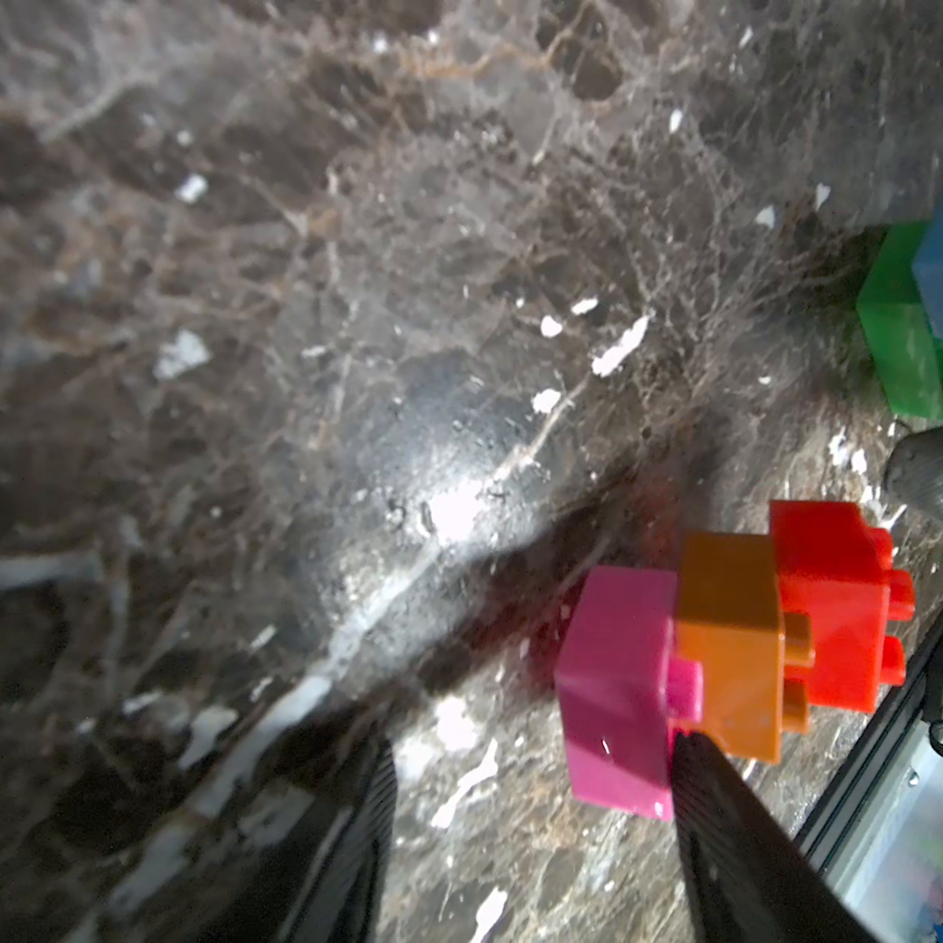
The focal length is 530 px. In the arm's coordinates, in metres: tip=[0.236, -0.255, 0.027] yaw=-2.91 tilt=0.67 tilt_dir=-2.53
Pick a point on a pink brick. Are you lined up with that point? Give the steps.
Pink brick: at (614, 693)
Where the gripper would land if lowered vertically: (475, 705)
Gap right in the picture ~ 0.014 m
Gap up in the picture ~ 0.011 m
Picture right, in the arm's axes = (cos(yaw), sin(yaw)) = (cos(-2.91), sin(-2.91)) = (-0.973, -0.230)
Picture up, in the arm's axes = (-sin(yaw), cos(yaw)) = (0.230, -0.973)
Move = gap right * picture right + gap up * picture up = 0.014 * (-0.973, -0.230) + 0.011 * (0.230, -0.973) = (-0.011, -0.014) m
Target = tip + move = (0.236, -0.255) + (-0.011, -0.014) = (0.225, -0.269) m
Distance to move = sqrt((-0.011)**2 + (-0.014)**2) = 0.018 m
Lined up (within 0.02 m)? 0.018 < 0.02, so yes
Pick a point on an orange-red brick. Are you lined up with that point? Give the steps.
Orange-red brick: at (834, 603)
Where the gripper would land if lowered vertically: (475, 705)
Gap right in the picture ~ 0.060 m
Gap up in the picture ~ 0.020 m
Picture right, in the arm's axes = (cos(yaw), sin(yaw)) = (cos(-2.91), sin(-2.91)) = (-0.973, -0.230)
Picture up, in the arm's axes = (-sin(yaw), cos(yaw)) = (0.230, -0.973)
Move = gap right * picture right + gap up * picture up = 0.060 * (-0.973, -0.230) + 0.020 * (0.230, -0.973) = (-0.054, -0.033) m
Target = tip + move = (0.236, -0.255) + (-0.054, -0.033) = (0.182, -0.288) m
Distance to move = sqrt((-0.054)**2 + (-0.033)**2) = 0.063 m
Lined up (within 0.02 m)? 0.063 >= 0.02, so no
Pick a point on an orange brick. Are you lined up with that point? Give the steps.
Orange brick: at (733, 636)
Where the gripper would land if lowered vertically: (475, 705)
Gap right in the picture ~ 0.034 m
Gap up in the picture ~ 0.020 m
Picture right, in the arm's axes = (cos(yaw), sin(yaw)) = (cos(-2.91), sin(-2.91)) = (-0.973, -0.230)
Picture up, in the arm's axes = (-sin(yaw), cos(yaw)) = (0.230, -0.973)
Move = gap right * picture right + gap up * picture up = 0.034 * (-0.973, -0.230) + 0.020 * (0.230, -0.973) = (-0.028, -0.027) m
Target = tip + move = (0.236, -0.255) + (-0.028, -0.027) = (0.208, -0.282) m
Distance to move = sqrt((-0.028)**2 + (-0.027)**2) = 0.039 m
Lined up (within 0.02 m)? 0.039 >= 0.02, so no
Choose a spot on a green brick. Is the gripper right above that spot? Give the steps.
Green brick: at (899, 326)
Where the gripper would land if lowered vertically: (475, 705)
Gap right in the picture ~ 0.155 m
Gap up in the picture ~ 0.070 m
Picture right, in the arm's axes = (cos(yaw), sin(yaw)) = (cos(-2.91), sin(-2.91)) = (-0.973, -0.230)
Picture up, in the arm's axes = (-sin(yaw), cos(yaw)) = (0.230, -0.973)
Move = gap right * picture right + gap up * picture up = 0.155 * (-0.973, -0.230) + 0.070 * (0.230, -0.973) = (-0.135, -0.104) m
Target = tip + move = (0.236, -0.255) + (-0.135, -0.104) = (0.101, -0.359) m
Distance to move = sqrt((-0.135)**2 + (-0.104)**2) = 0.170 m
Lined up (within 0.02 m)? 0.170 >= 0.02, so no
